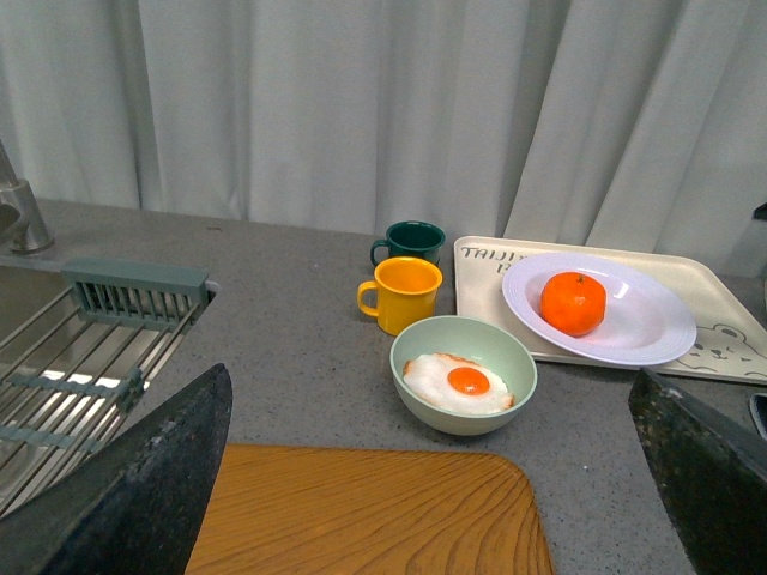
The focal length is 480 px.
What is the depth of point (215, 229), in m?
0.75
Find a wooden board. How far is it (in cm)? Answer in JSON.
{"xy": [361, 516], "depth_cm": 34.8}
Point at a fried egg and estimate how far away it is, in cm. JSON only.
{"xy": [461, 381], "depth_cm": 45.5}
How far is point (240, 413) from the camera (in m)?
0.44
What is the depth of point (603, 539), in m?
0.36
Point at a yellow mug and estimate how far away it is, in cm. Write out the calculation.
Location: (402, 291)
Edge pixels: (377, 319), (430, 262)
Span in the image = √((430 − 377)² + (319 − 262)²) = 78 px
True span ≈ 9.0 cm
Depth = focal length × true span / span in the image = 480 × 9.0 / 78 = 55.4 cm
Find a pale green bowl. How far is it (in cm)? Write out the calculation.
Location: (479, 422)
Edge pixels: (394, 376), (536, 376)
Span in the image = 536 − 394 = 142 px
True span ≈ 12.7 cm
Depth = focal length × true span / span in the image = 480 × 12.7 / 142 = 42.9 cm
